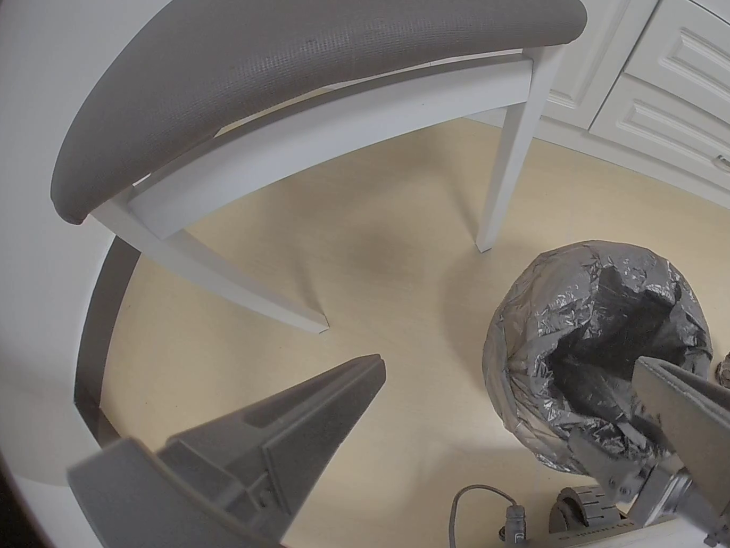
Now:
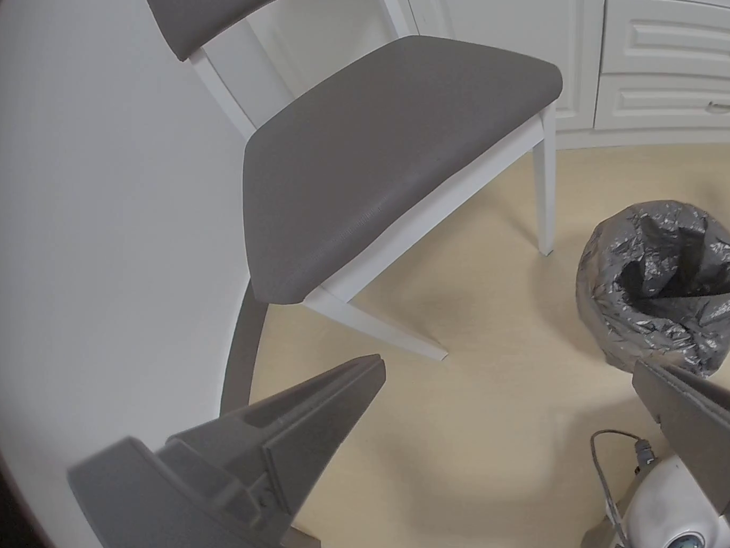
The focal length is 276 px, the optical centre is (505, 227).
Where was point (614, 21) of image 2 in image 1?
[663, 20]
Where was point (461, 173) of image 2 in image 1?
[368, 96]
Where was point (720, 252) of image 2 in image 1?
[684, 331]
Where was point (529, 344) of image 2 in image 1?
[424, 350]
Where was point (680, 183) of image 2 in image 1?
[655, 227]
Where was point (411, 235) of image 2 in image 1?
[262, 169]
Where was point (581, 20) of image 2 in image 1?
[627, 3]
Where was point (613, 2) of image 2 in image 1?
out of view
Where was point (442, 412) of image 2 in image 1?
hidden
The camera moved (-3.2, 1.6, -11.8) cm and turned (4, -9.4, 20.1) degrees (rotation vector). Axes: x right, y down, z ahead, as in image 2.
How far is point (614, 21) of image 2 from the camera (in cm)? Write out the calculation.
Match in image 1: (663, 20)
Lens distortion: too large to triangulate
Estimated depth ≈ 48.0 cm
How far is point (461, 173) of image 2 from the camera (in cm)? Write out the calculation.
Match in image 1: (368, 96)
Lens distortion: too large to triangulate
Estimated depth ≈ 28.2 cm
